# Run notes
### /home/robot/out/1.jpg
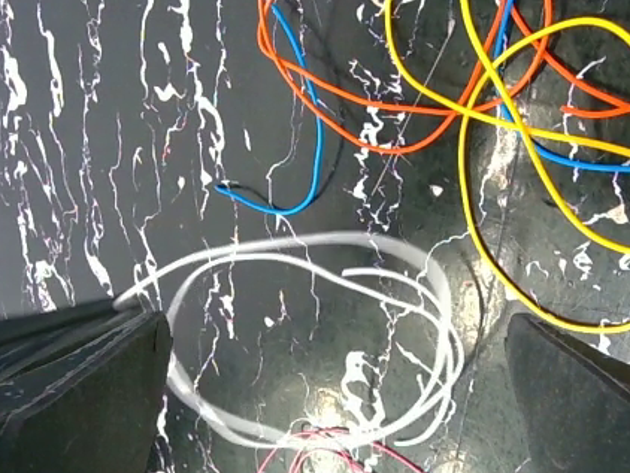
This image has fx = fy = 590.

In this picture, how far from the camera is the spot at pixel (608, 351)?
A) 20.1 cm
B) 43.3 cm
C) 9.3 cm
A)
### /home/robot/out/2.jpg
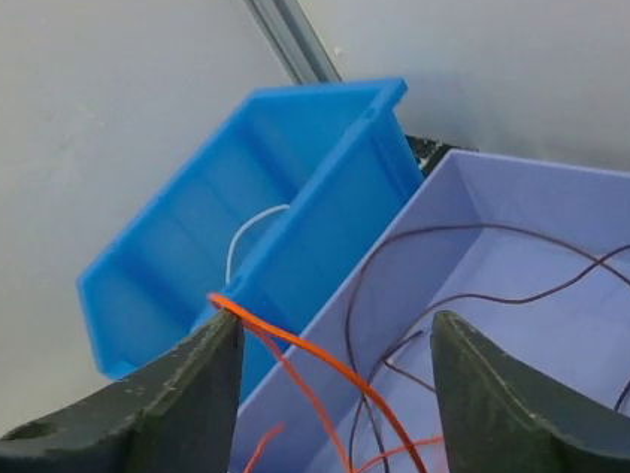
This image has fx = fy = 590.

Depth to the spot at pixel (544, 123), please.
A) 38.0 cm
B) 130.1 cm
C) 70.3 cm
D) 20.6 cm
A)
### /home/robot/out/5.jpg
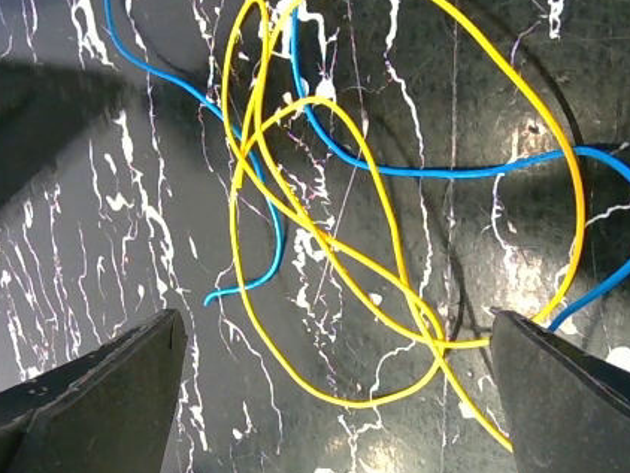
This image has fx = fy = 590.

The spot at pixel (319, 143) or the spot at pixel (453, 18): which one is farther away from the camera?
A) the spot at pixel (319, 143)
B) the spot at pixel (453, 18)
A)
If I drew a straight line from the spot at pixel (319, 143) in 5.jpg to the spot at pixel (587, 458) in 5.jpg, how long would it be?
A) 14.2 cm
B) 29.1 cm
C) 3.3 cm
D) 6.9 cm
A)
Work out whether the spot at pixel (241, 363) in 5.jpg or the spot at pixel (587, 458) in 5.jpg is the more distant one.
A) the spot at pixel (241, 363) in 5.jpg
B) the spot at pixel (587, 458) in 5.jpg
A)
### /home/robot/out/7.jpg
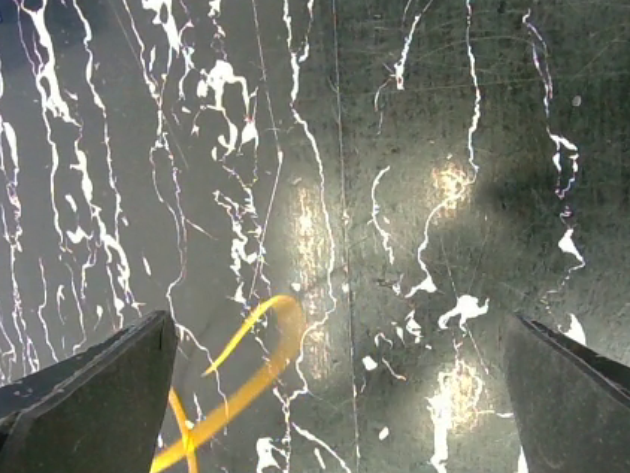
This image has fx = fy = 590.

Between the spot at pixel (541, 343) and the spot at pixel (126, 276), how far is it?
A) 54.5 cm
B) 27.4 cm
B)
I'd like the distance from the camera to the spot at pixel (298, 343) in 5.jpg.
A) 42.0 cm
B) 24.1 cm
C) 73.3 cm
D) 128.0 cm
B)
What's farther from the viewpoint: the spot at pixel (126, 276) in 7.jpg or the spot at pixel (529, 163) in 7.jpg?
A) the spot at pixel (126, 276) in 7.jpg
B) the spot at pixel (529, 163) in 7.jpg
A)
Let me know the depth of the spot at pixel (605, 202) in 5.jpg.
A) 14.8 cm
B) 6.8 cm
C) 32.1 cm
A)
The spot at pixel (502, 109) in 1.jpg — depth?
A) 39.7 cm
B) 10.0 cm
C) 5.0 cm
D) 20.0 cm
D)
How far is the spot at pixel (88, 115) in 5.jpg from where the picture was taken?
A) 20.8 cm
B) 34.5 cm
A)
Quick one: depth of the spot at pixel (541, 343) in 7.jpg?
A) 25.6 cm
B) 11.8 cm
B)
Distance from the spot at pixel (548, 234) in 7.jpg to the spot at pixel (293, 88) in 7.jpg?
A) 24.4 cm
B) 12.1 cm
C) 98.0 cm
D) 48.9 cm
B)
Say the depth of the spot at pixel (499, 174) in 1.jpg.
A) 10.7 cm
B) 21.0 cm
B)
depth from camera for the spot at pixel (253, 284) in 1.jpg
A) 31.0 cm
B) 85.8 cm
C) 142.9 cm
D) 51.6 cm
A)
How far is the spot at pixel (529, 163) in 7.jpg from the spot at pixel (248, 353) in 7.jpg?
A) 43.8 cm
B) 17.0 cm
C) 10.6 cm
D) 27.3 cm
B)
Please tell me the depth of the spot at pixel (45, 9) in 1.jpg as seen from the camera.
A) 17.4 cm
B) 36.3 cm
B)
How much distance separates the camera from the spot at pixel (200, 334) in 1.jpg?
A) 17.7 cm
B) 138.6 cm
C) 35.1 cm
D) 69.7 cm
C)
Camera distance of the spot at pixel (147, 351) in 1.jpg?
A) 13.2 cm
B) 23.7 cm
A)
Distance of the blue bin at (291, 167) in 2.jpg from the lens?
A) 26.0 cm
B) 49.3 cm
B)
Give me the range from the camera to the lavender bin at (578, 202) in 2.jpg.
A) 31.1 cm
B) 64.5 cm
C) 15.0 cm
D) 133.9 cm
A)
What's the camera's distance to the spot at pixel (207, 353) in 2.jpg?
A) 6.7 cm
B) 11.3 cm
B)
